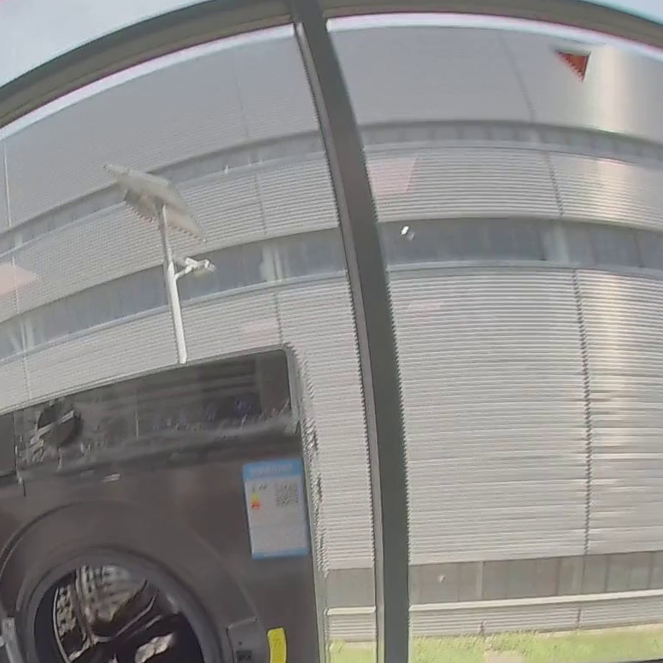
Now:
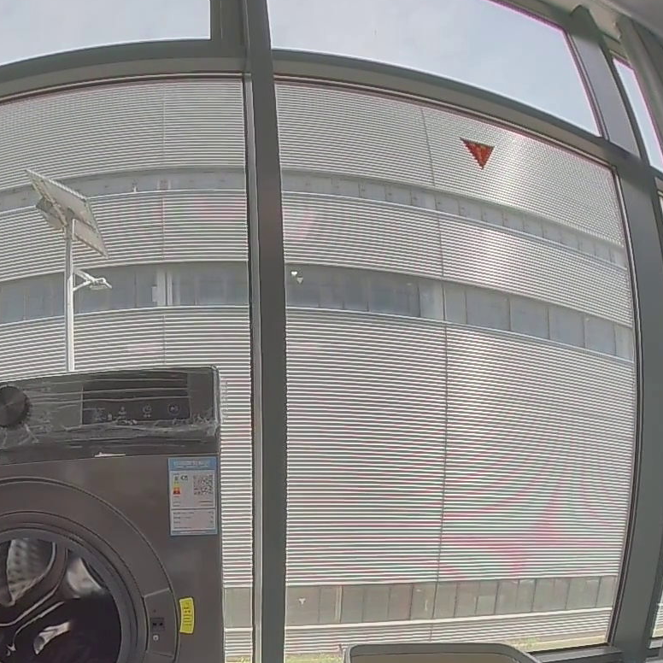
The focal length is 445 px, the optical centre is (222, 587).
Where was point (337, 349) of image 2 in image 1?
[459, 306]
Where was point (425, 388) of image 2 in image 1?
[556, 339]
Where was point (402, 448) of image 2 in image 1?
[539, 418]
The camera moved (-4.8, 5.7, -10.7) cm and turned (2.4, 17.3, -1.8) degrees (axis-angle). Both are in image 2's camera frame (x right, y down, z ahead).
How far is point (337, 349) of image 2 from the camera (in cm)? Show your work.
In image 1: (459, 306)
Lens distortion: too large to triangulate
Estimated depth ≈ 111.5 cm
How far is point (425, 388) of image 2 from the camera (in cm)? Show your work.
In image 1: (556, 339)
Lens distortion: too large to triangulate
Estimated depth ≈ 115.7 cm
